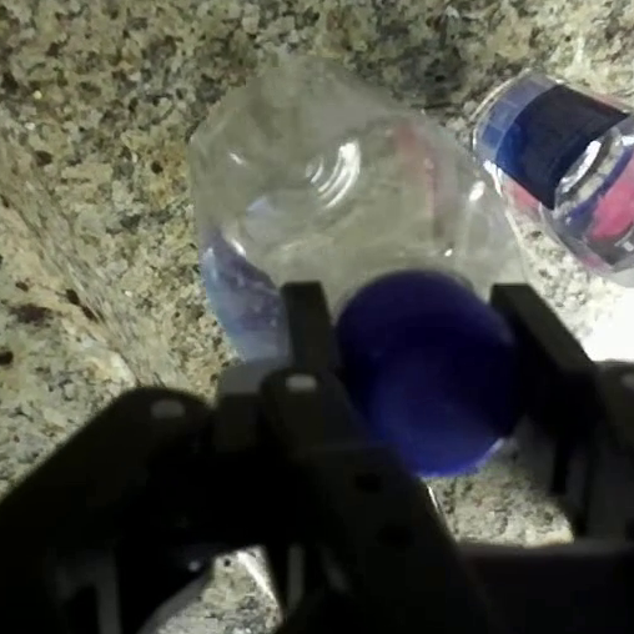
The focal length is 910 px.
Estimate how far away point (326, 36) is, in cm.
46.2
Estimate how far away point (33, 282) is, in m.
0.38
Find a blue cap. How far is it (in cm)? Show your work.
Location: (421, 336)
Opposite edges: (355, 294), (501, 440)
Size in the image = √((501 - 355)² + (440 - 294)²) = 206 px
True size ≈ 3.4 cm
Distance from the camera = focal length × true size / size in the image = 910 × 3.4 / 206 = 15.0 cm
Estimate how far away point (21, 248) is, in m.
0.38
